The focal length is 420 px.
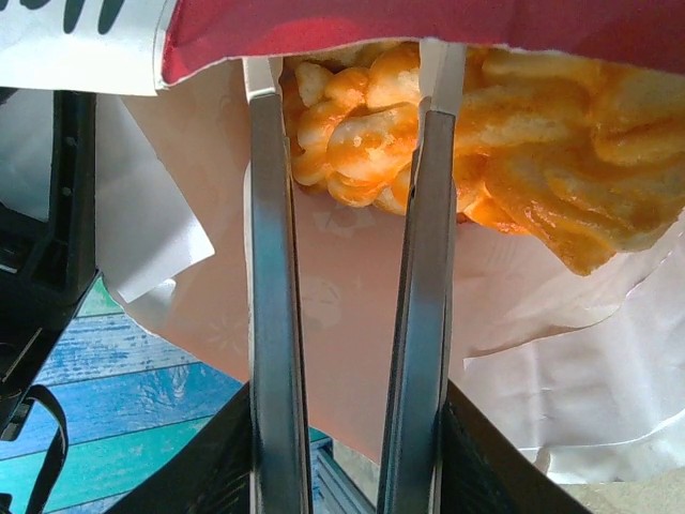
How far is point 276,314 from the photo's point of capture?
0.076 meters

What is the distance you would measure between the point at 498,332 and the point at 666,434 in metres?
0.092

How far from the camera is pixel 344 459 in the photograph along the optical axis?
1.900ft

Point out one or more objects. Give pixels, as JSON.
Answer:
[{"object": "fake bread", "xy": [359, 150]}]

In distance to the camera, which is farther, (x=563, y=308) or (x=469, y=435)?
(x=563, y=308)

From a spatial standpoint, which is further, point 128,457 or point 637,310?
point 128,457

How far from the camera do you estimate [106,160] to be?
5.55 inches

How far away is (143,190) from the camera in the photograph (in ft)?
0.487

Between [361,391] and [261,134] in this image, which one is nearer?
[261,134]

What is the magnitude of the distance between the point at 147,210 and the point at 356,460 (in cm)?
49.0

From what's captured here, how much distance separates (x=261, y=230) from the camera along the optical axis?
3.15 inches

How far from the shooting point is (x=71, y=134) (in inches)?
5.06

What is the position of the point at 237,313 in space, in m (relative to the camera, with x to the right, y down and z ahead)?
(-0.044, 0.025, 0.176)

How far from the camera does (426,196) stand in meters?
0.081

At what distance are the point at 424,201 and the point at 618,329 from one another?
0.170 metres

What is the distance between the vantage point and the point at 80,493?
0.535 meters

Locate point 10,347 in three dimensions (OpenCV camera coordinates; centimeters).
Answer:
(-10.3, 2.9, 12.9)

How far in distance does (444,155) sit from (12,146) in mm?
131
